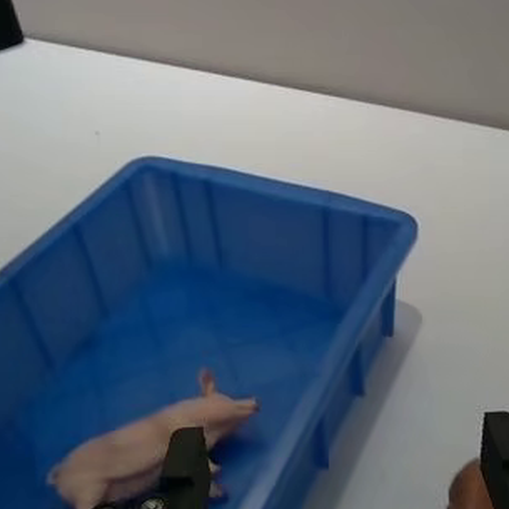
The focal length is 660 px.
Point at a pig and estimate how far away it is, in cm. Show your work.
Pixel: (115, 466)
Opposite edges: (69, 503), (217, 391)
Apparent size = sqrt((217 - 69)^2 + (503 - 391)^2) = 186 px
True size: about 7.9 cm
Distance = focal length * true size / apparent size = 660 * 7.9 / 186 = 28.0 cm
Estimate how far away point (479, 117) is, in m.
0.563
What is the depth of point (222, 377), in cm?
35.2
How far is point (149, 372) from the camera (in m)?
0.356
